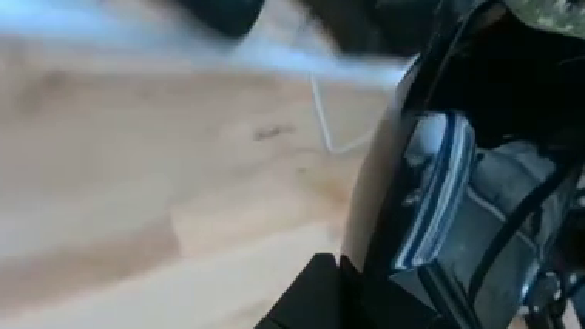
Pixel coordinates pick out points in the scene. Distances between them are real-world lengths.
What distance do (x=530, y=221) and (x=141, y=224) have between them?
24.5 centimetres

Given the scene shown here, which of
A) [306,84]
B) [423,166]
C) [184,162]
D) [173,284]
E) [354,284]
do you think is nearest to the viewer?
[354,284]

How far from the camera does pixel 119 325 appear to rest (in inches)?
11.08

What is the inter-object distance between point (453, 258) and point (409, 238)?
0.014 metres

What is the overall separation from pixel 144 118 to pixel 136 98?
15mm

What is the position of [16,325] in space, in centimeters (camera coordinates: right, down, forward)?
(-13.9, 8.1, 24.7)

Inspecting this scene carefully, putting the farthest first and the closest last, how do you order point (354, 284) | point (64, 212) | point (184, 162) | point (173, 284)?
point (184, 162)
point (173, 284)
point (64, 212)
point (354, 284)

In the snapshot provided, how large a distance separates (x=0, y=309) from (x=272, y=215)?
19.9 cm

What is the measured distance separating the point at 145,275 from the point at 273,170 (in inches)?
5.69

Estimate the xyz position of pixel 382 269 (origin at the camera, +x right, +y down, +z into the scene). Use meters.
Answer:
(0.019, 0.022, 0.105)

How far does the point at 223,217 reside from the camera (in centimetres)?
35.7

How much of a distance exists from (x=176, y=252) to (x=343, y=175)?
0.647 ft

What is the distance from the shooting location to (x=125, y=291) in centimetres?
29.1

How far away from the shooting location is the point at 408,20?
0.786ft

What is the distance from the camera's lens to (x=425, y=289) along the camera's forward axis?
0.358ft

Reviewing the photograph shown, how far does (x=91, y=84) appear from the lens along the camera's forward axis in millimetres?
322

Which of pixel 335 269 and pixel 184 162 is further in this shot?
pixel 184 162

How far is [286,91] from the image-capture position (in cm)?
45.3

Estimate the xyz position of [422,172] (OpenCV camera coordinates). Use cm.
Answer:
(2.8, 0.2, 10.9)

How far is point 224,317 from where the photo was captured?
0.331 meters

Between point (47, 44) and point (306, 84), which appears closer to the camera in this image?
point (47, 44)

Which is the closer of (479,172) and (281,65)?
(479,172)

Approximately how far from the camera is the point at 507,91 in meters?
0.120
